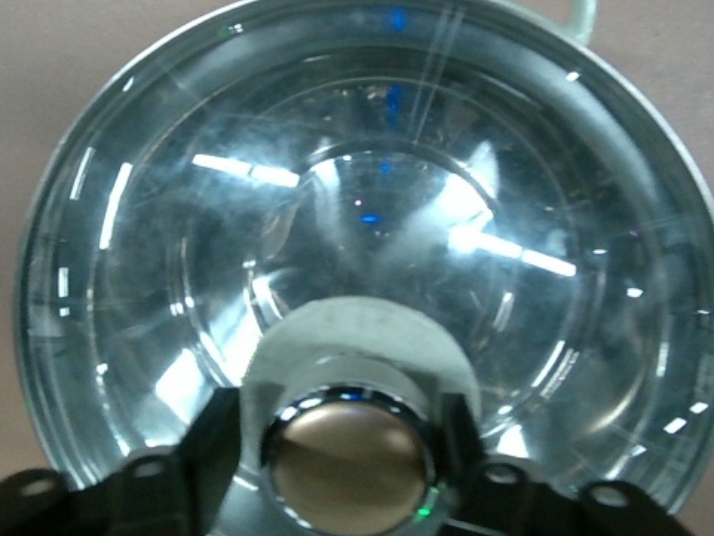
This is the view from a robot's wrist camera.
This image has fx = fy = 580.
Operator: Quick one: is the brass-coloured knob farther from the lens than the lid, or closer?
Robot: closer
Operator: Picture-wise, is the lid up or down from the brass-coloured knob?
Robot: up
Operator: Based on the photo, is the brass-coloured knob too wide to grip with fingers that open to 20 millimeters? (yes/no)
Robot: yes
